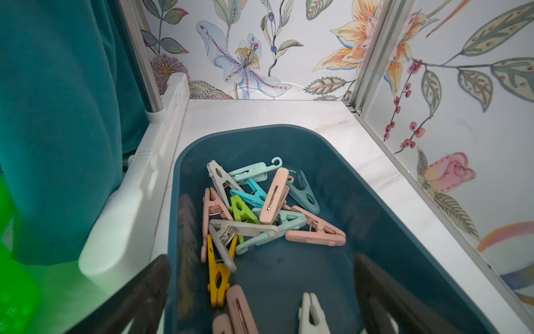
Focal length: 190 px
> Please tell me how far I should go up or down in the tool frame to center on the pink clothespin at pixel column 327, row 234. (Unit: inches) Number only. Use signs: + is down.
2.1
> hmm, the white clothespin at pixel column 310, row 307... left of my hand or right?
right
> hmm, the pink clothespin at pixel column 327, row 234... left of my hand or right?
right
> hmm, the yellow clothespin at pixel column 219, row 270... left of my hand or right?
left
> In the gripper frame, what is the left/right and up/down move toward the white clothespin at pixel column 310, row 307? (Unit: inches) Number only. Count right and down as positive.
1.5, 2.7
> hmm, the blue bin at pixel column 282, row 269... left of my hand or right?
right
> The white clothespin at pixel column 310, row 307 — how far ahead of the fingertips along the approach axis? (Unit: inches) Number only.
0.7
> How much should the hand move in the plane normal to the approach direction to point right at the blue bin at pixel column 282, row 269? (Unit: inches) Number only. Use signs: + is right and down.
0.7, 2.7
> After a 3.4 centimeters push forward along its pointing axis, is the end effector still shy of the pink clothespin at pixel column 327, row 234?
yes
